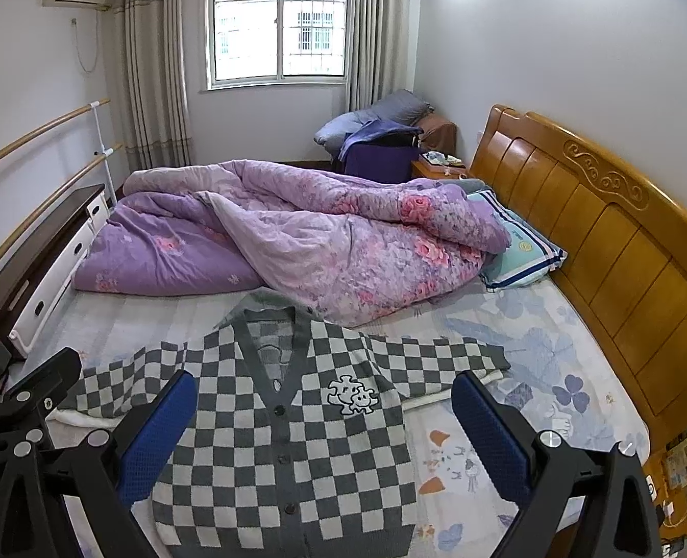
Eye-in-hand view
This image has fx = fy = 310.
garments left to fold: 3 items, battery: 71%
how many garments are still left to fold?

3 items

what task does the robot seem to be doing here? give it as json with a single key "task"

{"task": "folding a cardigan"}

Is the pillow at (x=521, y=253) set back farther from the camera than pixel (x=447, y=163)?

no

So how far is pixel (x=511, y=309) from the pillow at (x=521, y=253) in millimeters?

204 mm

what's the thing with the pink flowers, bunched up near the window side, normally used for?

it's normally used to keep someone warm while they sleep.

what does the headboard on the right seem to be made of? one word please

wood

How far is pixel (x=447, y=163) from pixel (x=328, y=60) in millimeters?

1482 mm

